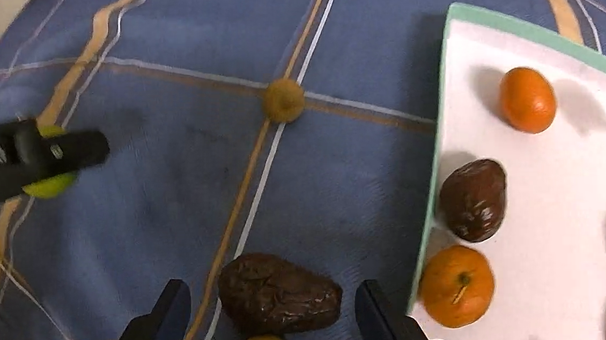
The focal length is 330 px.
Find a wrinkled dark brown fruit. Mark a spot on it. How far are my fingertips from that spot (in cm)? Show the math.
Where the fingertips would meet: pixel (272, 291), depth ≈ 12.9 cm
Wrinkled dark brown fruit: pixel (266, 293), depth ≈ 13.6 cm
Ahead = object depth − fingertip depth = 13.6 − 12.9 = 0.7 cm
Right of the fingertips ≈ -0.2 cm
Down from the fingertips ≈ 0.3 cm
Total distance = √(ahead² + right² + down²) = √(0.7² + (-0.2)² + 0.3²) = 0.8 cm
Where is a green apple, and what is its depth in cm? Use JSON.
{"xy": [52, 187], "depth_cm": 13.7}
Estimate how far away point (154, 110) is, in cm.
22.1
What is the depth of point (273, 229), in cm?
17.2
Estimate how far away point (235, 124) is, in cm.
20.0
